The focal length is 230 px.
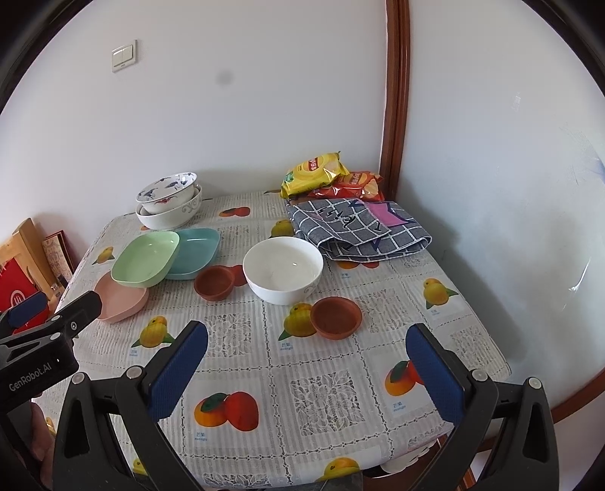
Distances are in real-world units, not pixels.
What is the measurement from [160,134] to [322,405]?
0.74 metres

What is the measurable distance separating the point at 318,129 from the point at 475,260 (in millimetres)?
561

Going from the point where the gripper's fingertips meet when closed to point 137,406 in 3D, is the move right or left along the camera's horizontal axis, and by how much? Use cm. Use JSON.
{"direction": "left", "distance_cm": 5.3}

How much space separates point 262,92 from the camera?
1.705 feet

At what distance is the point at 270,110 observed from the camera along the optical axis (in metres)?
0.56

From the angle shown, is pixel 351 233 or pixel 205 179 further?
pixel 205 179

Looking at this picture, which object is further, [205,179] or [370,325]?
[205,179]

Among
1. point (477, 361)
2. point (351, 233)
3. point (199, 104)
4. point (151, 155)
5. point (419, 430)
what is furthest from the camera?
point (151, 155)

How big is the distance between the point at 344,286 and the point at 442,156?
0.44 m

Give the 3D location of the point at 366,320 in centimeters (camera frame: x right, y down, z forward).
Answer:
(9.0, 9.5, 33.4)

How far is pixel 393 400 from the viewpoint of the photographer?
0.24 meters

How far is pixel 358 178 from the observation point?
587 millimetres

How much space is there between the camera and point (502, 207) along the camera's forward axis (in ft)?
1.15

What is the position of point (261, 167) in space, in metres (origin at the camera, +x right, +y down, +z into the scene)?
(-0.138, -0.271, 0.655)

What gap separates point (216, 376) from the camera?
26.2cm

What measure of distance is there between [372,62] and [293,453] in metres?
0.89

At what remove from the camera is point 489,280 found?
414mm

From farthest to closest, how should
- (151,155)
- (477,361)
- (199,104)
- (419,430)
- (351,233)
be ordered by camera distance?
(151,155), (199,104), (351,233), (477,361), (419,430)

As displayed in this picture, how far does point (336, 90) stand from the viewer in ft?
1.81

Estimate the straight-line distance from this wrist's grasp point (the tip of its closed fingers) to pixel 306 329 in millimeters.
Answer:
207

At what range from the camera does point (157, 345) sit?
0.29m

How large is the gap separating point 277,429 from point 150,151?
2.435ft

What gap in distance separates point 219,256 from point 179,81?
0.51 metres

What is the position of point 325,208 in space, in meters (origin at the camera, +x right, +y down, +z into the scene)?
(0.041, -0.108, 0.505)

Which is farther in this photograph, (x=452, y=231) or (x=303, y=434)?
(x=452, y=231)

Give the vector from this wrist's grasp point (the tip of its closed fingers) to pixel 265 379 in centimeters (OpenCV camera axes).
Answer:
(-5.4, 11.8, 13.5)

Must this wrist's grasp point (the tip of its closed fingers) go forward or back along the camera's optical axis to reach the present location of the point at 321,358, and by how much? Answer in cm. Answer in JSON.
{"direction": "forward", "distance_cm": 16.0}
